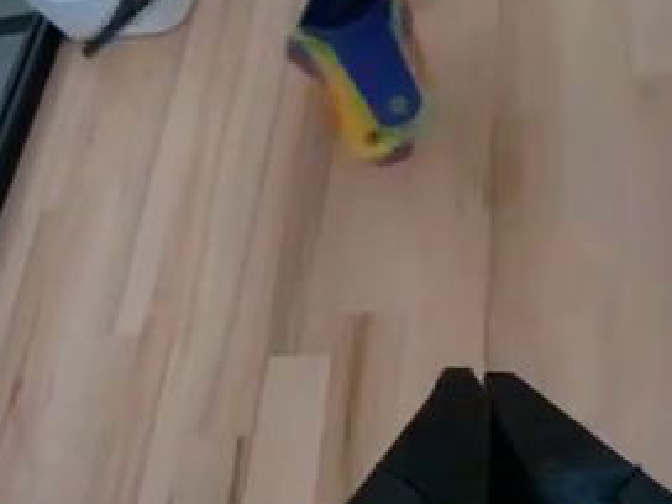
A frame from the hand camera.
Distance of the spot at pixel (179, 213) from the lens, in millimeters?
583 millimeters
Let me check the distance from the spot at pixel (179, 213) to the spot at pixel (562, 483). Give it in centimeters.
53.1 centimeters
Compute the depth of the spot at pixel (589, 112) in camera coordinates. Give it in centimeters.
49.8 centimeters
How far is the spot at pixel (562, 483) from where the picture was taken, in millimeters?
71 millimeters
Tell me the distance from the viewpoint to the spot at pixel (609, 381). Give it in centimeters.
41.5 centimeters
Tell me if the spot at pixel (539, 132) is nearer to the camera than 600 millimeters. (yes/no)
yes
